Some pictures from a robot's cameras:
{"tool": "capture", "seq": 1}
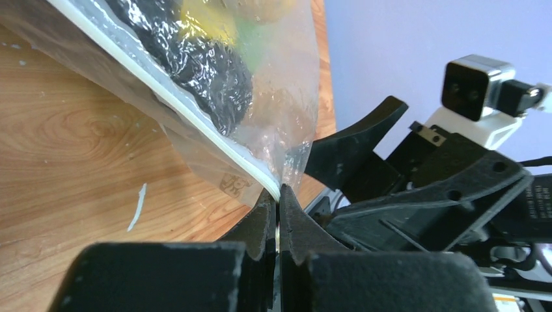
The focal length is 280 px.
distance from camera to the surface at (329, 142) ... 0.23 metres
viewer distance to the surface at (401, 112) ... 0.25 metres
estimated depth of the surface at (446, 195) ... 0.16 metres
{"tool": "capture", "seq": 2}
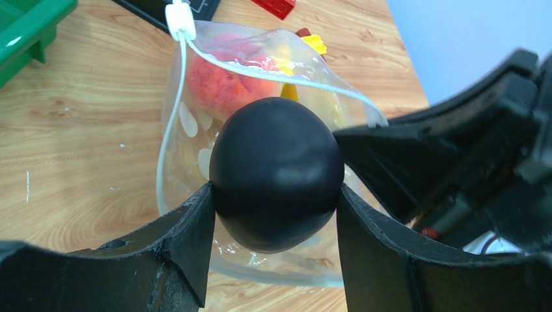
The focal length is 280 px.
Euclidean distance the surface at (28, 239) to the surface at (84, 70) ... 0.15 metres
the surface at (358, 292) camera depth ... 0.11 metres
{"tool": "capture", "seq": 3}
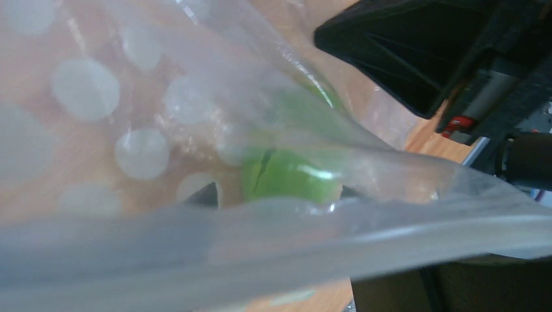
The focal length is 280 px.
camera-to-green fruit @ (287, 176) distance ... 0.19 metres
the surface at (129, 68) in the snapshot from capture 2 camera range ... 0.28 metres
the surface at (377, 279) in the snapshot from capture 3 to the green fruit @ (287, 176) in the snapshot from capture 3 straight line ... 0.11 metres
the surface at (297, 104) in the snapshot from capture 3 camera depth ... 0.20 metres
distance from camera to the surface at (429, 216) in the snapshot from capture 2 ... 0.15 metres
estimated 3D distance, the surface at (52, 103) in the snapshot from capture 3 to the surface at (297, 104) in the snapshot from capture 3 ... 0.14 metres
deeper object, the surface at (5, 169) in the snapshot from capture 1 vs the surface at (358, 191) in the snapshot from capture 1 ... The surface at (358, 191) in the snapshot from capture 1
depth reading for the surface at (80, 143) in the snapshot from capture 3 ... 0.15 metres
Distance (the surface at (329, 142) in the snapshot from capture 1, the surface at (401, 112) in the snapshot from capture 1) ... 0.07 metres
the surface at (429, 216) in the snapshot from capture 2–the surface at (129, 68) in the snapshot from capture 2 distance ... 0.29 metres
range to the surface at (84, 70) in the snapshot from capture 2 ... 0.25 metres
